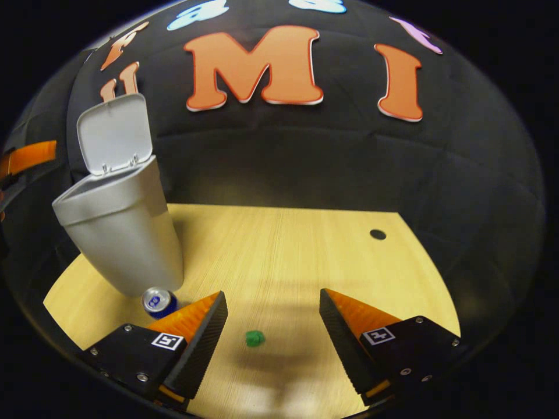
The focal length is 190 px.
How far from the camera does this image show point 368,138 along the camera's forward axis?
46.0 cm

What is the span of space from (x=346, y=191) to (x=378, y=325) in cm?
55.4

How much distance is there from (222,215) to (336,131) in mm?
454

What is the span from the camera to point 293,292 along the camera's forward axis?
337 millimetres

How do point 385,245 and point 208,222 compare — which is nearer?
point 385,245

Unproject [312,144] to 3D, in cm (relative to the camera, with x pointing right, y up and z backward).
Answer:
(9.2, 20.3, -48.9)

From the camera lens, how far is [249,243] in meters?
0.474

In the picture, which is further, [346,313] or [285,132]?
[285,132]

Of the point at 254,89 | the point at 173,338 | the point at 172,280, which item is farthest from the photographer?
the point at 254,89

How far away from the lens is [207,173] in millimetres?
571

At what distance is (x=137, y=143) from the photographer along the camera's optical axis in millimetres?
320

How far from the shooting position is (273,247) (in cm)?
46.0

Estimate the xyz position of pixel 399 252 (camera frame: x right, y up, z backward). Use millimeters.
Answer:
(329, -129, -428)

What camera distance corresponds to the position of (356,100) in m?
0.391

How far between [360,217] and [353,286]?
30.8cm

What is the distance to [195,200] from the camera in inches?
25.47

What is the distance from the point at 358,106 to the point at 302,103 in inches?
6.02

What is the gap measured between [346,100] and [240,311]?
0.591m

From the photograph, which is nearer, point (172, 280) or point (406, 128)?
point (172, 280)

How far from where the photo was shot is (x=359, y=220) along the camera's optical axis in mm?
577

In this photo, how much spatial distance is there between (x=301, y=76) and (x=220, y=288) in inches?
22.88

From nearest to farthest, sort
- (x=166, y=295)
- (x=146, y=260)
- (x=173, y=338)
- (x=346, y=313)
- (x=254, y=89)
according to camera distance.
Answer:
(x=173, y=338) → (x=346, y=313) → (x=166, y=295) → (x=146, y=260) → (x=254, y=89)

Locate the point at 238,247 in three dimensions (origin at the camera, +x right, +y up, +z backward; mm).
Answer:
(-102, -108, -459)
